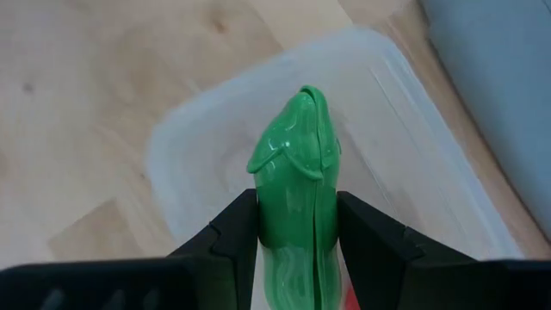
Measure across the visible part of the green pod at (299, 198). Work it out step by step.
Real span ≈ 2.6 cm
Endpoints: (256, 198), (336, 198)
Span in the image = 336 - 256 = 80 px
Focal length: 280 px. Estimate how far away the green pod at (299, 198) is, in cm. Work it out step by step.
Depth = focal length · real span / span in the image = 280 · 2.6 / 80 = 9.1 cm
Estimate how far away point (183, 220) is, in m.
0.162
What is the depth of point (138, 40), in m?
0.172
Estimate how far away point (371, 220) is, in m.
0.080
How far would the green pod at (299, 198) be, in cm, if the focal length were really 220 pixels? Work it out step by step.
Depth = focal length · real span / span in the image = 220 · 2.6 / 80 = 7.2 cm
